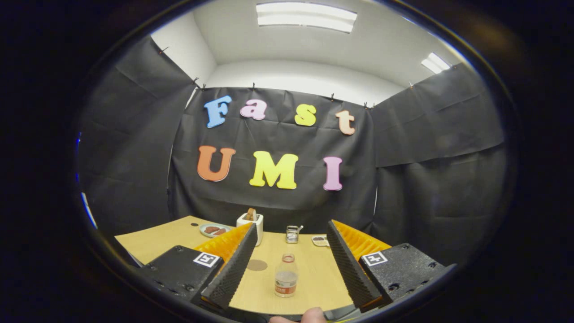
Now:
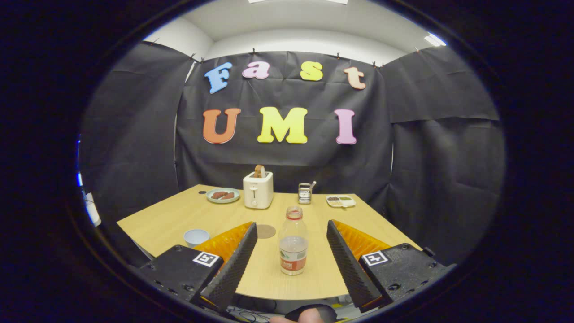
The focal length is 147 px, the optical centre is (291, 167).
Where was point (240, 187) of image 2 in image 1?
[232, 225]
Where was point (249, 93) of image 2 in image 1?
[245, 134]
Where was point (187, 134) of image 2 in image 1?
[181, 166]
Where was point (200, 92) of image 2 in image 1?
[198, 124]
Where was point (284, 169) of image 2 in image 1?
[273, 212]
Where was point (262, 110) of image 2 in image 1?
[255, 153]
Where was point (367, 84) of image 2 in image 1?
[356, 129]
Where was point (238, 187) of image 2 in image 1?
[229, 224]
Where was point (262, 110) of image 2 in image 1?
[255, 154]
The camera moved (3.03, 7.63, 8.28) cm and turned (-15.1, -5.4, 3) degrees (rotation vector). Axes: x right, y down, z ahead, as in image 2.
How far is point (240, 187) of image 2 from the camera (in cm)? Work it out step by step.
In image 1: (232, 225)
Lens distortion: too large to triangulate
Depth ≈ 99.8 cm
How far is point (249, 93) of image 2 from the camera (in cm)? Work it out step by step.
In image 1: (245, 134)
Lens distortion: too large to triangulate
Depth ≈ 99.8 cm
